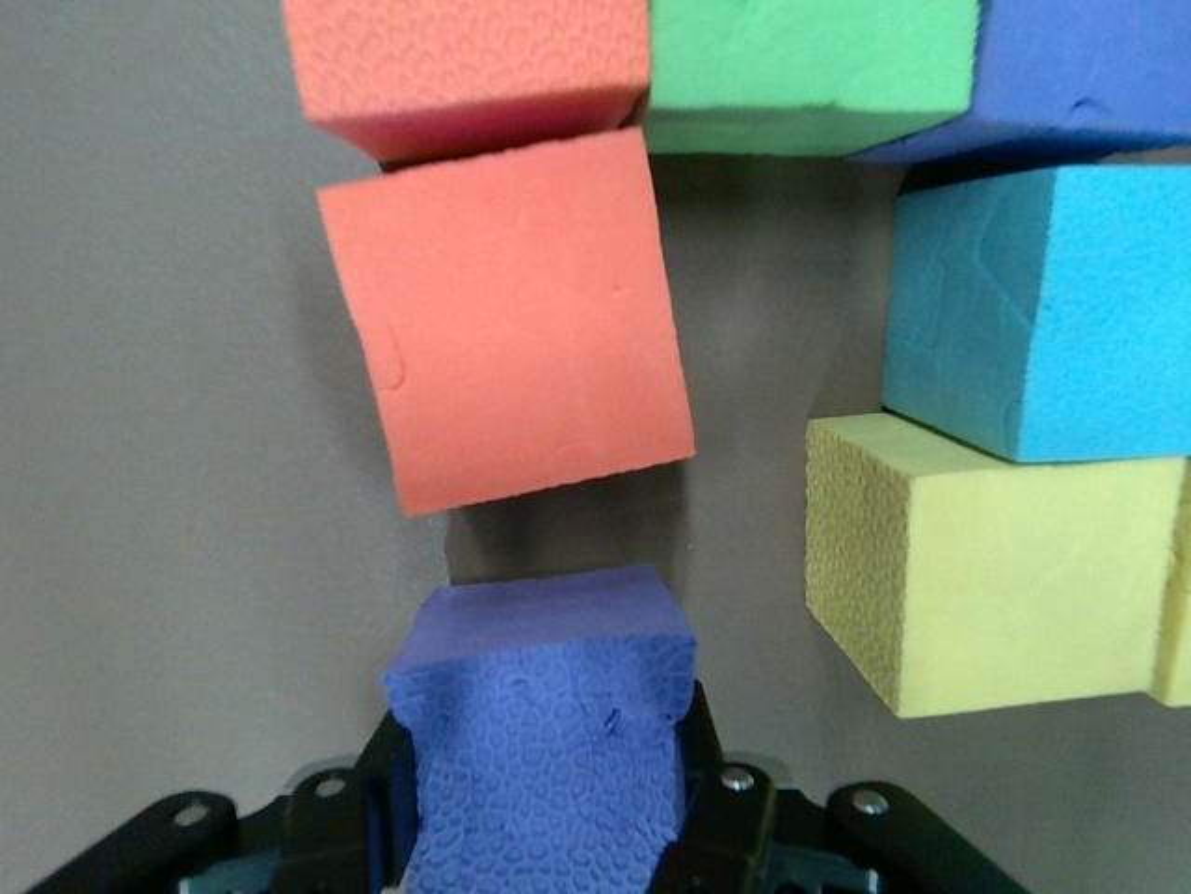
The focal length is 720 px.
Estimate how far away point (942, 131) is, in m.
0.146
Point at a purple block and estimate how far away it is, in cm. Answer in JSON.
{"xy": [540, 693], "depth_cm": 12.9}
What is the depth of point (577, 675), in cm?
13.0
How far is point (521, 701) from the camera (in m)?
0.129
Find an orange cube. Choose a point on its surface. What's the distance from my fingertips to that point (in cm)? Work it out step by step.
Where the fingertips would meet: at (551, 712), depth ≈ 16.4 cm
Orange cube: at (503, 278), depth ≈ 12.9 cm
Ahead = object depth - fingertip depth = 12.9 - 16.4 = -3.5 cm
Right of the fingertips ≈ -0.6 cm
Down from the fingertips ≈ -9.0 cm
Distance = √(ahead² + right² + down²) = √((-3.5)² + (-0.6)² + (-9.0)²) = 9.7 cm
